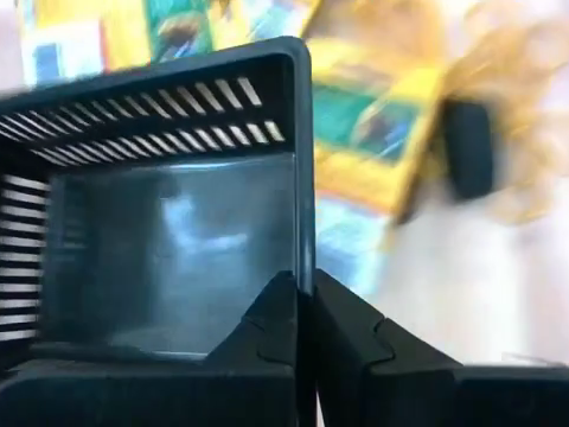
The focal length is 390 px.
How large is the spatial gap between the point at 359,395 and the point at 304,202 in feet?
0.162

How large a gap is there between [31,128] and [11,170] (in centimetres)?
2.9

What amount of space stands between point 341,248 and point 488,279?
92 millimetres

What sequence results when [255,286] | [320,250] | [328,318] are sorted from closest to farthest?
[328,318], [255,286], [320,250]

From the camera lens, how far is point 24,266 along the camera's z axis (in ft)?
0.524

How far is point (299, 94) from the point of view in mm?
102

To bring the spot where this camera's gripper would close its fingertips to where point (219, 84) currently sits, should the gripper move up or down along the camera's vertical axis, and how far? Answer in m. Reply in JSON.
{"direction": "up", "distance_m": 0.059}

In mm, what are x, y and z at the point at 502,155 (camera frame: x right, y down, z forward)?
(123, -33, 223)

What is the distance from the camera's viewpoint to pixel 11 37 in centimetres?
20.2

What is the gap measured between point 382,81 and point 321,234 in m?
0.080

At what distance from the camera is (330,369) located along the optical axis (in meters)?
0.079

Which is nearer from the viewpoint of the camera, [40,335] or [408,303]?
[40,335]

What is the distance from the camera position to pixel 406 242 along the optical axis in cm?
20.6

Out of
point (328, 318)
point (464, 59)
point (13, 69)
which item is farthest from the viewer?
point (464, 59)

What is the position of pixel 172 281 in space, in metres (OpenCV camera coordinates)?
(-0.046, 0.028, 0.155)

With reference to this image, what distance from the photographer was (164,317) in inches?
6.02

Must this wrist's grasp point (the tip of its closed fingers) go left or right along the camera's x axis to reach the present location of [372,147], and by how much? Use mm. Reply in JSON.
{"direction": "right", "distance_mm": 36}

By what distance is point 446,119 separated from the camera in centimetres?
19.9

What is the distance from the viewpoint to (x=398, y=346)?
6.5 cm

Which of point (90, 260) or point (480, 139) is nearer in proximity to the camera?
point (90, 260)

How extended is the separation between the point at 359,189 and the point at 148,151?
9.4cm

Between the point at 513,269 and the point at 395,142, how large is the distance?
10.0 centimetres

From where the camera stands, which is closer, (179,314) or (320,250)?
(179,314)

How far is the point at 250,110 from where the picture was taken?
12.7 centimetres

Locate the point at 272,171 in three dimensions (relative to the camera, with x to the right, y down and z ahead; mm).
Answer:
(-5, -16, 151)

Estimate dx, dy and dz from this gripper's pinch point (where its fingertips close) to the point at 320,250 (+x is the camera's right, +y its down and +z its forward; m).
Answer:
(0.011, -0.003, 0.065)

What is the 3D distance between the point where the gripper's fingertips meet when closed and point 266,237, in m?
0.042
